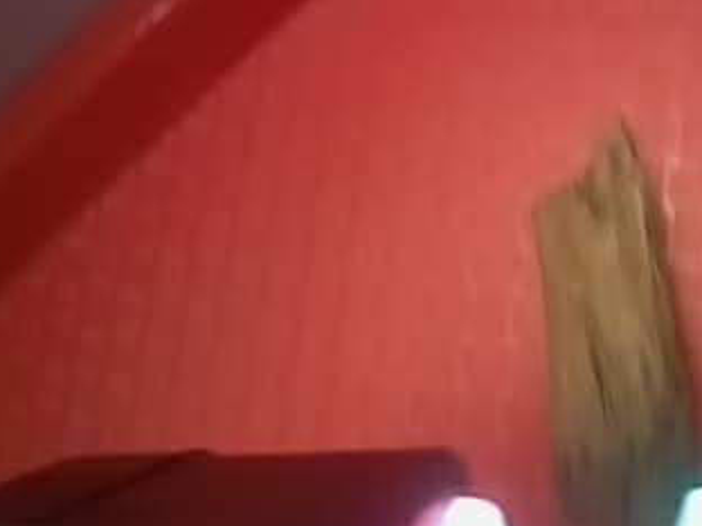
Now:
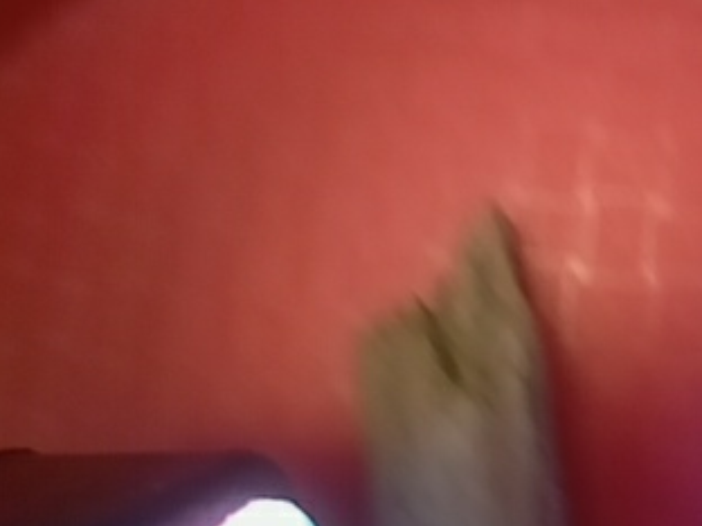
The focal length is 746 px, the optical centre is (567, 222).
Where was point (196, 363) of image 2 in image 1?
[422, 229]
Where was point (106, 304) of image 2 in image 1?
[359, 195]
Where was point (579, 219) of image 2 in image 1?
[672, 124]
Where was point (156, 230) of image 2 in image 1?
[389, 145]
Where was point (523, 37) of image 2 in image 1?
[628, 4]
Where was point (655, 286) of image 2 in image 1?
out of view
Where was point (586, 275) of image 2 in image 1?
[678, 160]
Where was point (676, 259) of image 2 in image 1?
out of view
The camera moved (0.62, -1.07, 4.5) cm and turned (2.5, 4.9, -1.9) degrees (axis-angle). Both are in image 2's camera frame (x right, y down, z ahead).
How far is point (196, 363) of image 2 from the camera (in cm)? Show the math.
Match in image 1: (422, 229)
Lens distortion: too large to triangulate
Depth by eye: about 8.6 cm
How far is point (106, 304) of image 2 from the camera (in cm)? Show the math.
Match in image 1: (359, 195)
Lens distortion: too large to triangulate
Depth by eye: about 8.8 cm
